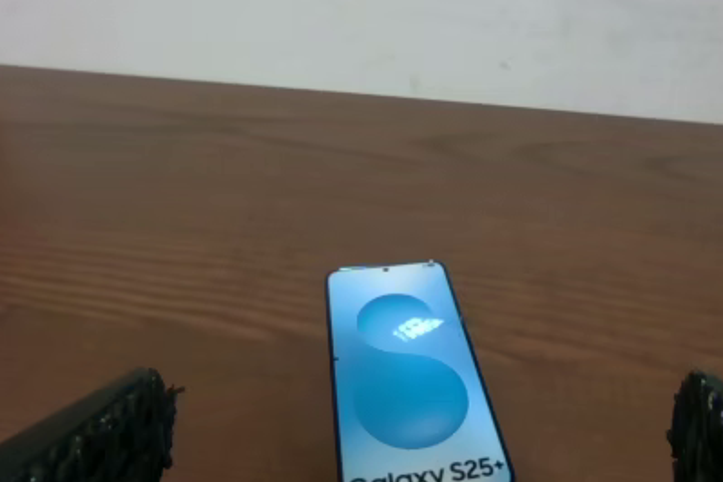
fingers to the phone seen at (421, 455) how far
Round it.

Approximately 18 cm.

